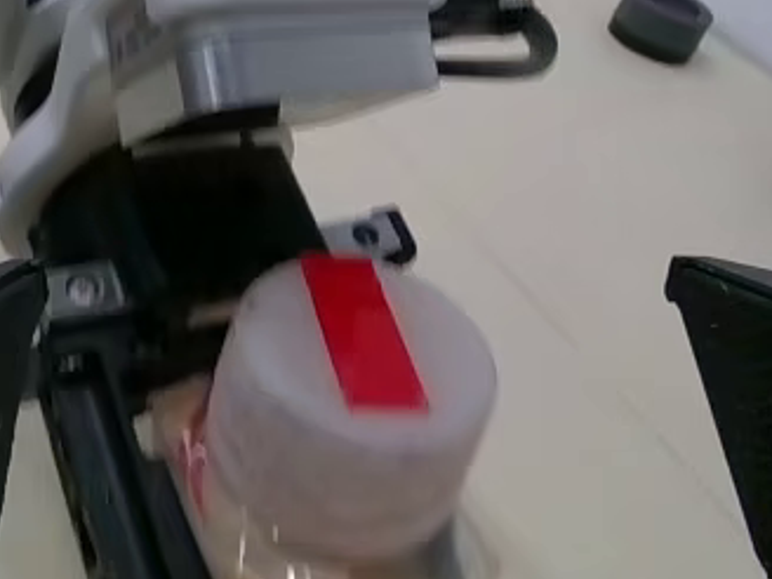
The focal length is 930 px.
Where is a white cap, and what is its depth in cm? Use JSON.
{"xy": [349, 387], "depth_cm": 12.4}
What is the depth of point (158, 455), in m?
0.155
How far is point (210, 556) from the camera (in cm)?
13.9
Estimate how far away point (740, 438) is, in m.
0.091
